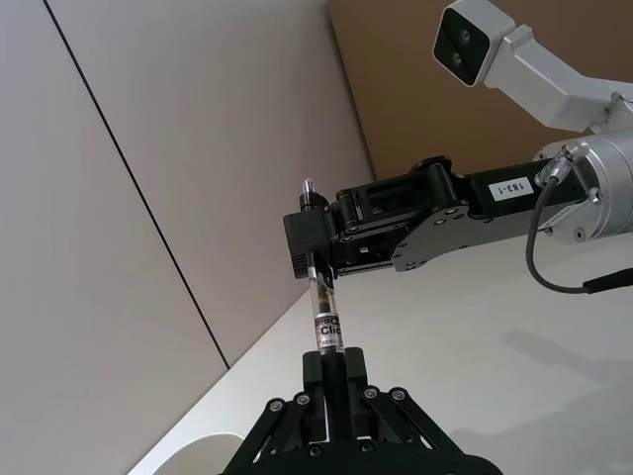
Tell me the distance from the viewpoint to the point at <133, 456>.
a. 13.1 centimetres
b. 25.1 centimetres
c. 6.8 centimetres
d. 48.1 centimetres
d. 48.1 centimetres
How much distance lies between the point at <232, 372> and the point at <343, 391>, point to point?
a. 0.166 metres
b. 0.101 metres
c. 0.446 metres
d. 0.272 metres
c. 0.446 metres
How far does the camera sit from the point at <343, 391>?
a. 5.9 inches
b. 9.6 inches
a. 5.9 inches
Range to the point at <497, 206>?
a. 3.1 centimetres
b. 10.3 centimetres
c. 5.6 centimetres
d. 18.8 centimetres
d. 18.8 centimetres
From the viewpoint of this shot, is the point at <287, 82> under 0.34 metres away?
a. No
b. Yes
a. No
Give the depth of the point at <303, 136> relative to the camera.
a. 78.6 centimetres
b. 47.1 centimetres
a. 78.6 centimetres
